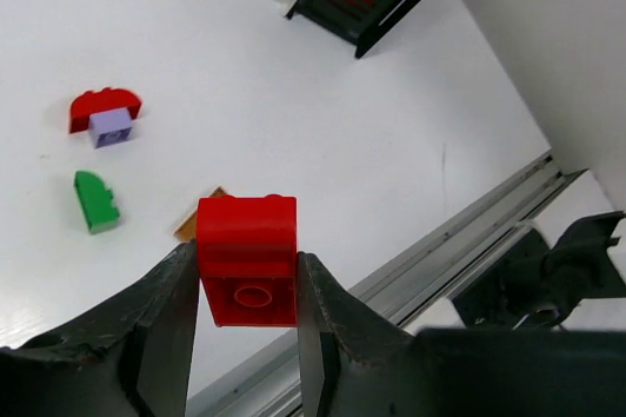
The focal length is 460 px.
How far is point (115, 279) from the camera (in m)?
0.388
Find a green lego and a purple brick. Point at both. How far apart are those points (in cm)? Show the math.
Green lego: pixel (97, 199), depth ~ 37.0 cm
Purple brick: pixel (110, 126), depth ~ 39.3 cm
Gap across the image ~ 6.3 cm
Depth gap = 39.3 - 37.0 = 2.3 cm
Distance = sqrt(gap across the image**2 + depth gap**2) = sqrt(6.3**2 + 2.3**2) = 6.7 cm
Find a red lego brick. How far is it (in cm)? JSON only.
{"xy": [246, 237], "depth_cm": 14.5}
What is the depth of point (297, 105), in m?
0.524
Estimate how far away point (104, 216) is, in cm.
36.8
